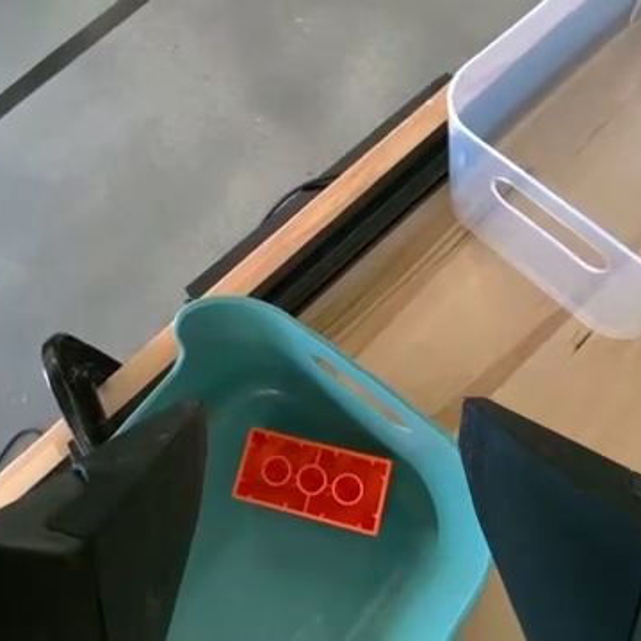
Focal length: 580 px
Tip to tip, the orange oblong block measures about 2.6 inches.
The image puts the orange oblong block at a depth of 10.0 inches.
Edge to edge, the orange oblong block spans 1.2 inches.
